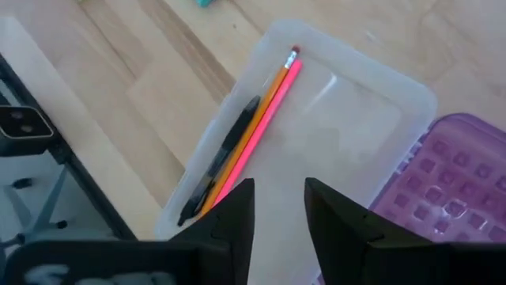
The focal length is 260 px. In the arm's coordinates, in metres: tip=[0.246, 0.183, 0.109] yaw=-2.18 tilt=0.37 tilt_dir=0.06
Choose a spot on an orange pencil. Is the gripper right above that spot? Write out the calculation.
Orange pencil: at (283, 70)
Where the gripper would land: (298, 156)
Offset right in the image ≈ -0.013 m
Offset up in the image ≈ 0.074 m
Image right, in the arm's axes = (cos(yaw), sin(yaw)) = (cos(-2.18), sin(-2.18)) = (-0.572, -0.820)
Image up, in the arm's axes = (-sin(yaw), cos(yaw)) = (0.820, -0.572)
Move = offset right × image right + offset up × image up = -0.013 × (-0.572, -0.820) + 0.074 × (0.820, -0.572) = (0.068, -0.032) m
Goal = tip + move = (0.246, 0.183) + (0.068, -0.032) = (0.314, 0.151) m
Distance to move = √(0.068² + (-0.032)²) = 0.075 m
Lined up (within 0.02 m)? 0.075 ≥ 0.02, so no
